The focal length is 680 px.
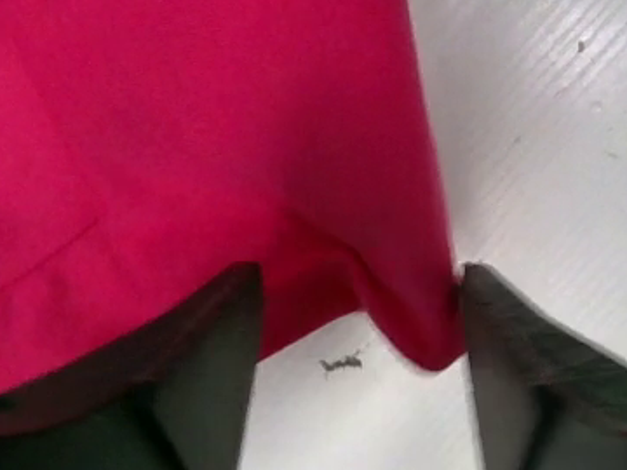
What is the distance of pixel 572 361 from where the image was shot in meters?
0.100

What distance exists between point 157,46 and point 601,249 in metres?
0.135

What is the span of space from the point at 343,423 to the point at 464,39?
122mm

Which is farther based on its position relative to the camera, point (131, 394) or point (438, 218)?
point (438, 218)

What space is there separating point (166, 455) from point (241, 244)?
0.090 m

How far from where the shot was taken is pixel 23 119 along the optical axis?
18.3 cm

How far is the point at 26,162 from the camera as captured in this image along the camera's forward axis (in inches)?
7.32

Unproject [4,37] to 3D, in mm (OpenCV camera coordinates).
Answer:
(-78, -50, 178)

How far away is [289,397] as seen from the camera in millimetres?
215

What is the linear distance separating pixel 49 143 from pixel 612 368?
150 mm

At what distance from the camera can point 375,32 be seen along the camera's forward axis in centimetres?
16.7

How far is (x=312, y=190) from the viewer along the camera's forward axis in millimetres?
179

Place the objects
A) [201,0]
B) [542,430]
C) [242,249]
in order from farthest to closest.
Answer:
[242,249], [201,0], [542,430]

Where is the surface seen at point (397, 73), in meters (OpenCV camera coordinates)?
(0.022, -0.041, 0.172)

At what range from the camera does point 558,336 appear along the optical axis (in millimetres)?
117

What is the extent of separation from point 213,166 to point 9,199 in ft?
0.182

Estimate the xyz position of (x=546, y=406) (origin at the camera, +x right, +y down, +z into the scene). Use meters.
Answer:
(0.031, 0.023, 0.089)

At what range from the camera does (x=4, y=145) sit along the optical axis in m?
0.185

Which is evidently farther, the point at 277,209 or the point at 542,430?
the point at 277,209

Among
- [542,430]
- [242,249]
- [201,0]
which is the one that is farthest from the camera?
[242,249]

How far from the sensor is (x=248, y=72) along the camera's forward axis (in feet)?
0.565

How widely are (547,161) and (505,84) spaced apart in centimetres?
2.5
